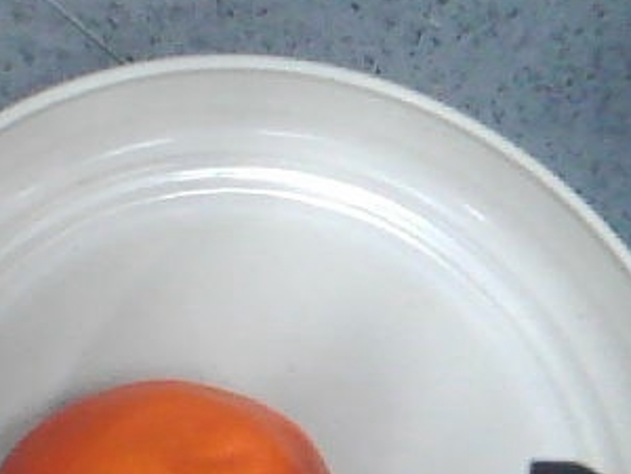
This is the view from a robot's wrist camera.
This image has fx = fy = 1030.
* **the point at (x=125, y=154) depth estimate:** 23.1 cm.
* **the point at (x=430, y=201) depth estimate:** 25.1 cm.
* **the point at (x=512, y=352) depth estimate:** 24.9 cm.
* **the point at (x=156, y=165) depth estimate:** 23.6 cm.
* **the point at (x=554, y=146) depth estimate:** 27.9 cm.
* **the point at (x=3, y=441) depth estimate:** 21.6 cm.
